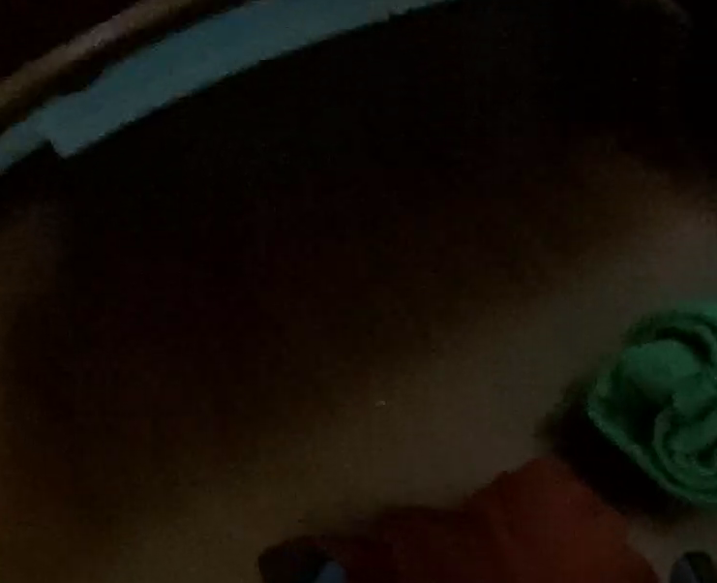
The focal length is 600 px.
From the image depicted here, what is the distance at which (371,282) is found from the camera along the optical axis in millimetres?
163

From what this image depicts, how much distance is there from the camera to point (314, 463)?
14.3cm

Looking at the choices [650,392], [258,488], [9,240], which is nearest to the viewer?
[650,392]

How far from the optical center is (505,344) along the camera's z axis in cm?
15.4

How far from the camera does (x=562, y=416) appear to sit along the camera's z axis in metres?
0.14

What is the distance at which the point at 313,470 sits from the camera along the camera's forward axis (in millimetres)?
142

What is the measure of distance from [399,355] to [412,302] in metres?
0.01

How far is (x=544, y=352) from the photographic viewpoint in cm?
15.3

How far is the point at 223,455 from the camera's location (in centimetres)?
14.4

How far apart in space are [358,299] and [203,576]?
0.270 feet

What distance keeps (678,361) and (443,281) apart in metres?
0.07

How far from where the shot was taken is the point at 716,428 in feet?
0.33

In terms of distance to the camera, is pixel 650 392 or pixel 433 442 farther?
pixel 433 442

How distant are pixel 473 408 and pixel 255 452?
0.06 m

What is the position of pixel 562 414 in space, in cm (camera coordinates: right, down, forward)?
(5.3, 3.2, 14.5)

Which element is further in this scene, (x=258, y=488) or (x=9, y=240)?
(x=9, y=240)

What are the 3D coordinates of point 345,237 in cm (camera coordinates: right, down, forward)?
(-0.4, -1.5, 16.9)

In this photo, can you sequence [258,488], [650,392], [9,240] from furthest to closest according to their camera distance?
[9,240], [258,488], [650,392]

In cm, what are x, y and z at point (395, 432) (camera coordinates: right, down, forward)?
(0.9, 3.5, 14.5)

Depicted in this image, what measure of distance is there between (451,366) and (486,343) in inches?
0.46

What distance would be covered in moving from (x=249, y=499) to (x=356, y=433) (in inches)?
1.26

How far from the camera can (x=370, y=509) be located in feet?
0.45
